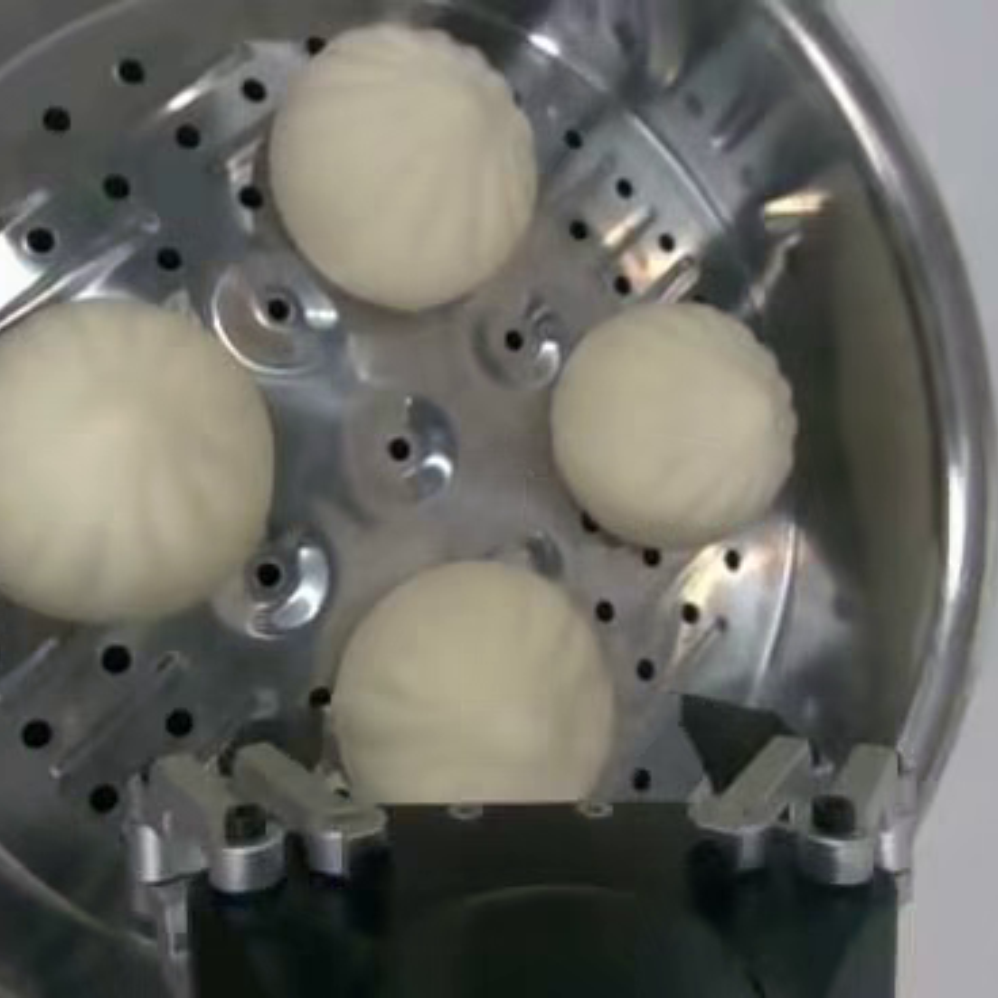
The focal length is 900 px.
From the image, the width of the steamed baozi at 402,166 is estimated at 72 millimetres.
The distance from the camera to the steamed baozi at 402,166 is 221 millimetres.
